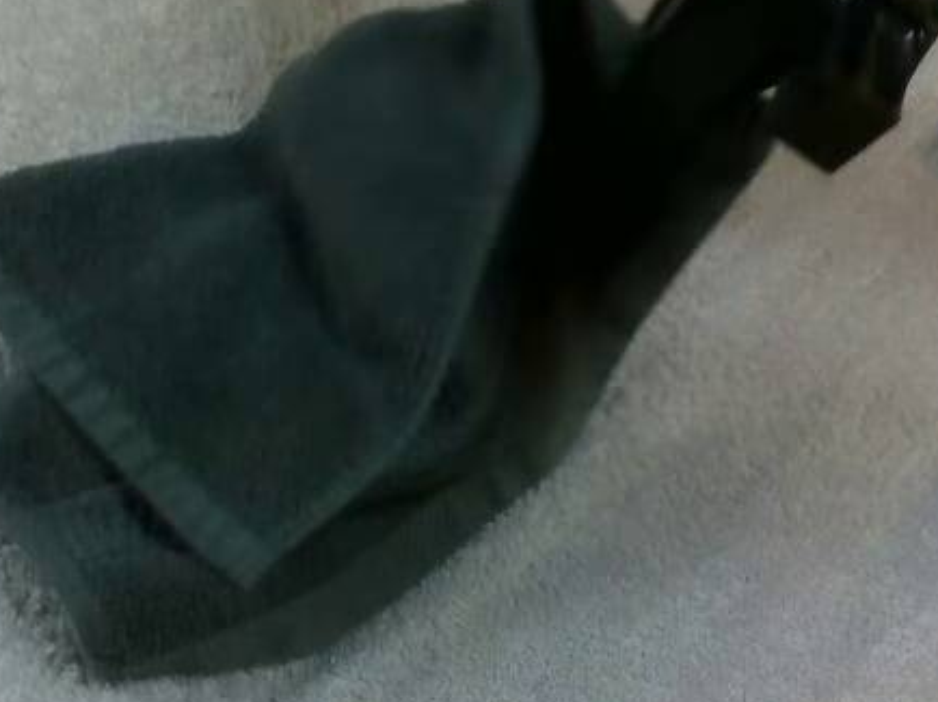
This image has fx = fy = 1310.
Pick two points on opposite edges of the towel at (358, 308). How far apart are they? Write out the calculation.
Physical size ≈ 15.4 cm
Opposite edges: (268, 96), (459, 545)
Apparent size = √((459 − 268)² + (545 − 96)²) = 488 px
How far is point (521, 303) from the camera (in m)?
0.38
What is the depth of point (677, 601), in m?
0.40
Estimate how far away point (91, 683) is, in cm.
33.1
